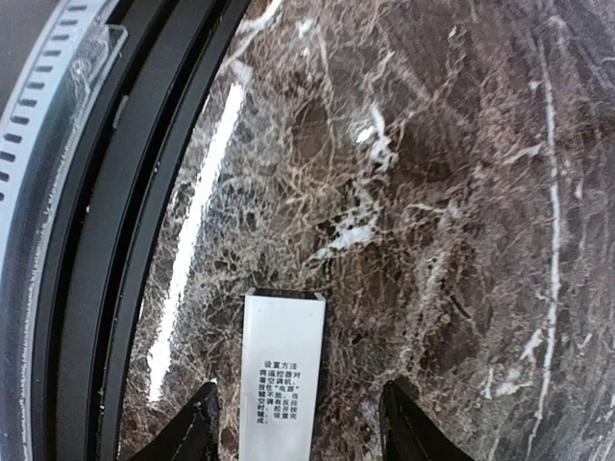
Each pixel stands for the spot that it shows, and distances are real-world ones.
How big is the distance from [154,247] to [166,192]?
2.5cm

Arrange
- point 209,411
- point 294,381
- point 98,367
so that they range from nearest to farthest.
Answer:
point 209,411, point 294,381, point 98,367

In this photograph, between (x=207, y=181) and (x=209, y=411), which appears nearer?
(x=209, y=411)

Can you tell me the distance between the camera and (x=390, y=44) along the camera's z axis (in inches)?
5.82

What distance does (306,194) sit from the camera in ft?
0.463

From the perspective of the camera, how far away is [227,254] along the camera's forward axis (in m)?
0.138

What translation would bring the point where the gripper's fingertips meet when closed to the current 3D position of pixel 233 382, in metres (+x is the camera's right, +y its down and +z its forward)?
(-0.029, 0.016, 0.042)

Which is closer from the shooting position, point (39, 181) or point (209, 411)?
point (209, 411)

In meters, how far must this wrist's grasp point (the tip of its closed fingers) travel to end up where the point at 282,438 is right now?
0.034

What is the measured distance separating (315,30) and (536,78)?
0.462ft

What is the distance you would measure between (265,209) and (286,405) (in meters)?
0.080

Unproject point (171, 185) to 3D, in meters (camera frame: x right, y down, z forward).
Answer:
(-0.056, -0.020, 0.138)

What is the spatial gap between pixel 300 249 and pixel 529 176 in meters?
0.133

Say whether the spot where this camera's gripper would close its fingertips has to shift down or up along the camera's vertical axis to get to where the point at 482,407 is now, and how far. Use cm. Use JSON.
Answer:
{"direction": "down", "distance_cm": 4.3}

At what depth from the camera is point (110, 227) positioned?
13.5 cm

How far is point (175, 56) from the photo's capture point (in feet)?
0.460

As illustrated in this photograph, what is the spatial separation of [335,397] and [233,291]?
0.221 ft

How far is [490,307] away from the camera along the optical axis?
144mm

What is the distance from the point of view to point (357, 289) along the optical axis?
14.0 centimetres

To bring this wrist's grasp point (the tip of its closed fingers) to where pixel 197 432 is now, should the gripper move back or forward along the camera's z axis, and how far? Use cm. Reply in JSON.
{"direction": "back", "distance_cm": 2.3}

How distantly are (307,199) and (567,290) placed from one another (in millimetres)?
163

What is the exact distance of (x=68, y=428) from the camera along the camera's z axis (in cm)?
12.7

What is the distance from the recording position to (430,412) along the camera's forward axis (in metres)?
0.139

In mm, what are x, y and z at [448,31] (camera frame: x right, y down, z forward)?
(85, -114, 151)

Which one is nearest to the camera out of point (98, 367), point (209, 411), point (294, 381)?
point (209, 411)

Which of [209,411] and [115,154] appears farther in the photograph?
[115,154]

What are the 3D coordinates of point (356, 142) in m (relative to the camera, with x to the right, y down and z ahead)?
(0.026, -0.040, 0.144)
